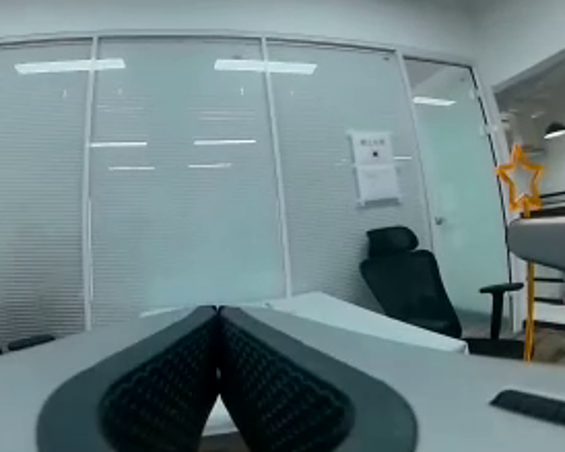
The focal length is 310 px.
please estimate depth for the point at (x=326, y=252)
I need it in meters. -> About 1.972 meters from the camera.
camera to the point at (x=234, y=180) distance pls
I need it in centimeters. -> The depth is 177.8 centimeters.
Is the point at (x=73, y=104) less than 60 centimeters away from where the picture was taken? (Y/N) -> N
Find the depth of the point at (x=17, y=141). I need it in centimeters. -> Its depth is about 136.3 centimeters.
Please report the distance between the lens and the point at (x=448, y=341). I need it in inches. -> It's 39.9 inches away.
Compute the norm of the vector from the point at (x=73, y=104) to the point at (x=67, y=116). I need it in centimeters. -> Just about 8.6 centimeters.
